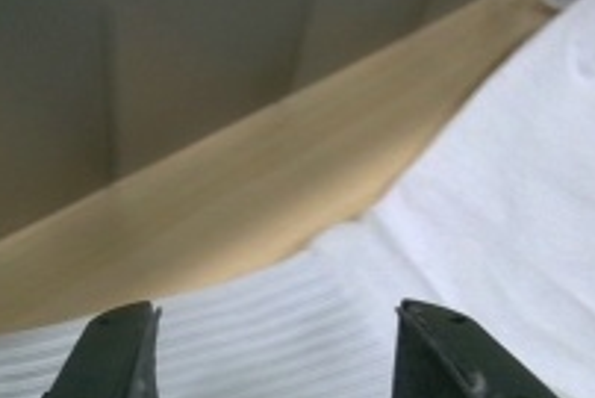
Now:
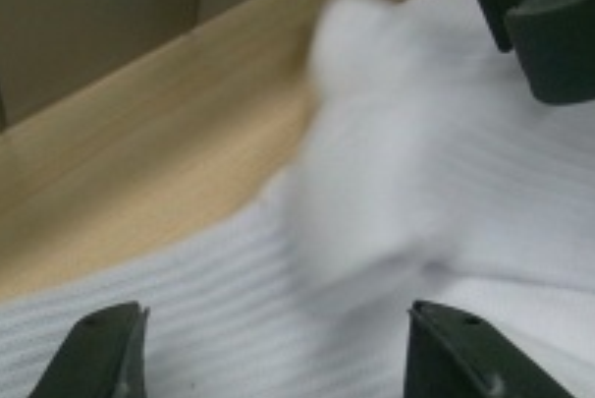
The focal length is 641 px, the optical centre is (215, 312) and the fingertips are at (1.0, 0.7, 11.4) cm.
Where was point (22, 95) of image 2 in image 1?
[133, 155]
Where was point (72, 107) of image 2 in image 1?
[172, 166]
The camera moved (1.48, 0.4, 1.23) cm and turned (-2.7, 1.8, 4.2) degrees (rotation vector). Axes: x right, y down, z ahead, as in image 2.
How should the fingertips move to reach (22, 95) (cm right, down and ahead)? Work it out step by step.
Match in image 1: (133, 155)
Lens distortion: small
Corrected for the turn = (133, 155) rotated by (2.7, -1.8, -4.2) degrees = (99, 129)
Disparity in x = 99 - 22 = 77 px
Pixels from centre = 99 - 215 = -116 px
Depth = (focal length * move right - pixels from centre * move ahead) / disparity = (641 * 1.48 - (-116) * 1.23) / 77 = (948.68 - (-142.68)) / 77 = 1091.36 / 77 = 14.2 cm
Right of the camera = (x - centre x) * depth / focal length = (22 - 215) * 14.2 / 641 = -4.3 cm
Down from the camera = (y - centre y) * depth / focal length = (95 - 312) * 14.2 / 641 = -4.8 cm
Offset = (right, down, depth) - fingertips = (-4.3, -4.8, 14.2) - (1.0, 0.7, 11.4) = (-5.3, -5.5, 2.8) cm
Between the fingers? no
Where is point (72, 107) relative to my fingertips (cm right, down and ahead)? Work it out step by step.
Match in image 1: (172, 166)
Lens distortion: small
Corrected for the turn = (172, 166) rotated by (2.7, -1.8, -4.2) degrees = (139, 138)
Disparity in x = 139 - 72 = 67 px
Pixels from centre = 139 - 215 = -76 px
Depth = (focal length * move right - pixels from centre * move ahead) / disparity = (641 * 1.48 - (-76) * 1.23) / 67 = (948.68 - (-93.48)) / 67 = 1042.16 / 67 = 15.6 cm
Right of the camera = (x - centre x) * depth / focal length = (72 - 215) * 15.6 / 641 = -3.5 cm
Down from the camera = (y - centre y) * depth / focal length = (107 - 312) * 15.6 / 641 = -5.0 cm
Offset = (right, down, depth) - fingertips = (-3.5, -5.0, 15.6) - (1.0, 0.7, 11.4) = (-4.5, -5.7, 4.2) cm
Between the fingers? no
